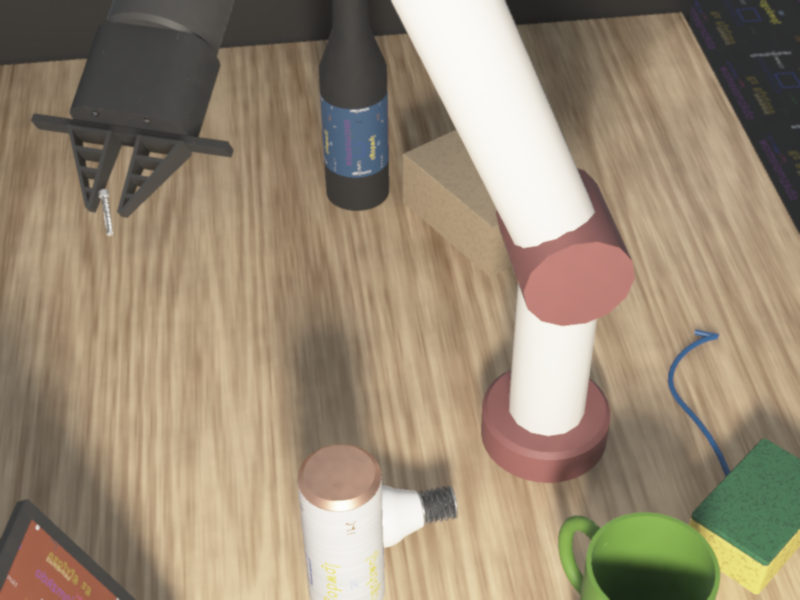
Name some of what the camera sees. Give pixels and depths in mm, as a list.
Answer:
- box (455, 200): 1133 mm
- can (342, 524): 810 mm

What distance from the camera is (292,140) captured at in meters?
1.286

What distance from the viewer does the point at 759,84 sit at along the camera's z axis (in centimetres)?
269.1

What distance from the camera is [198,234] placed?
118.6cm

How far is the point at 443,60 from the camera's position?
72.6 centimetres

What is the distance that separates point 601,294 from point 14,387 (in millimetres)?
492

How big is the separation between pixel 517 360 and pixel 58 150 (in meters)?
0.574

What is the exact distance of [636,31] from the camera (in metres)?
1.422

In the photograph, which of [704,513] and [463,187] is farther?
[463,187]

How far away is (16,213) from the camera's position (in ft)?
3.969

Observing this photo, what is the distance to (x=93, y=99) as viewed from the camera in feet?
2.577

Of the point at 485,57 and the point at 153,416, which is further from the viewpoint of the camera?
the point at 153,416

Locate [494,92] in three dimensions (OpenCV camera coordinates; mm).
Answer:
(54, -118, 741)

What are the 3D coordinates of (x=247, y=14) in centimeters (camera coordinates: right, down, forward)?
(-16.2, -30.4, 138.5)

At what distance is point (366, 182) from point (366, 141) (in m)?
0.046

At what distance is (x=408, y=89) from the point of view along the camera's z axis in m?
1.347

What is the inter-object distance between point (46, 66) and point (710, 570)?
0.912 m

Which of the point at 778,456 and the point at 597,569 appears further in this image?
the point at 778,456
